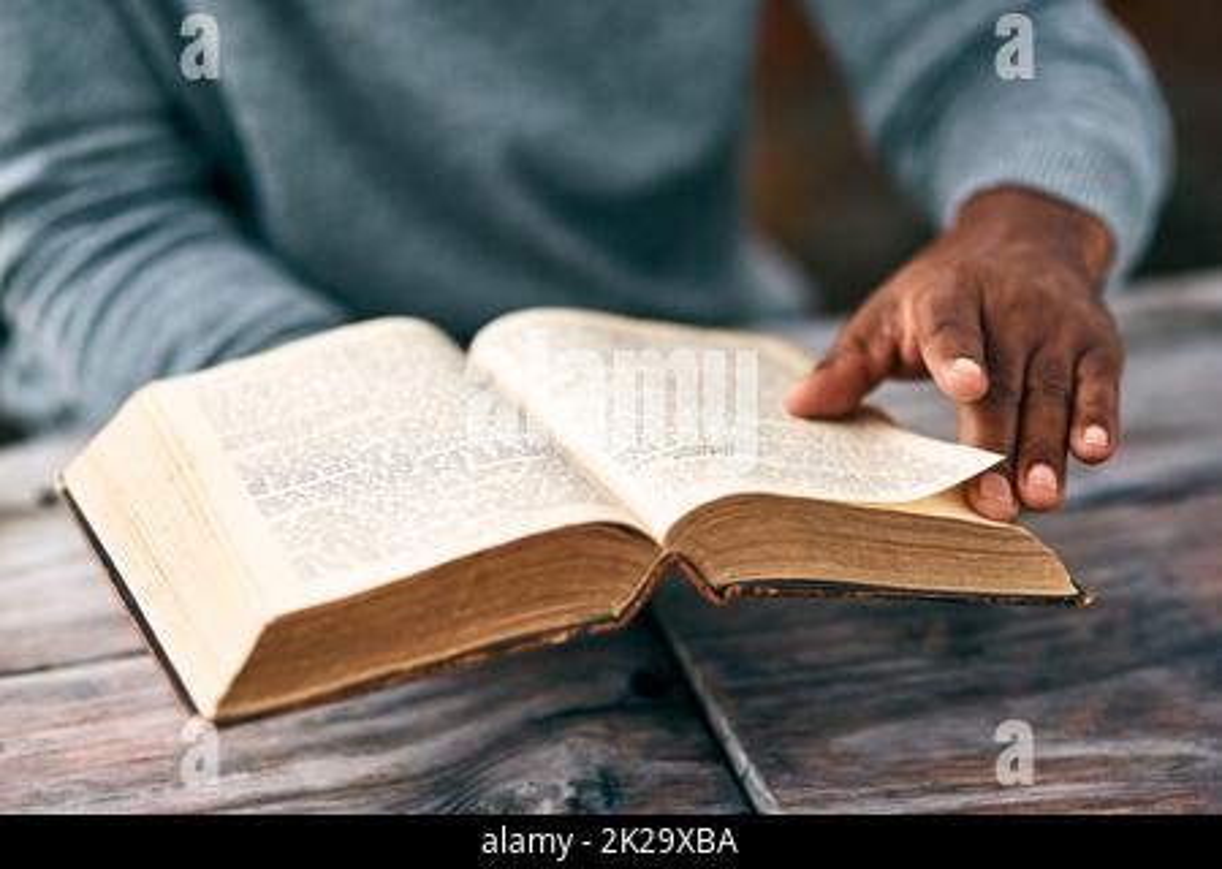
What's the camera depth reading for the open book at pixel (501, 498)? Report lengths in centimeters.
It's about 65.9 centimeters away.
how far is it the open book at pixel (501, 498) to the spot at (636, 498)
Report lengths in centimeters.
It's about 4.2 centimeters.
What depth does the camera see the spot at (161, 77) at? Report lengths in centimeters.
Looks like 96.4 centimeters.
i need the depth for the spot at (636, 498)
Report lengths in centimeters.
About 66.5 centimeters from the camera.
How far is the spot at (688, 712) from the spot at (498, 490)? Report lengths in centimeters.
It comes to 11.3 centimeters.
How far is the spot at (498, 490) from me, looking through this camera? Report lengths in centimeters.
About 66.4 centimeters.
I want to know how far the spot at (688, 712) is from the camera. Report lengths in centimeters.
Estimated at 72.1 centimeters.
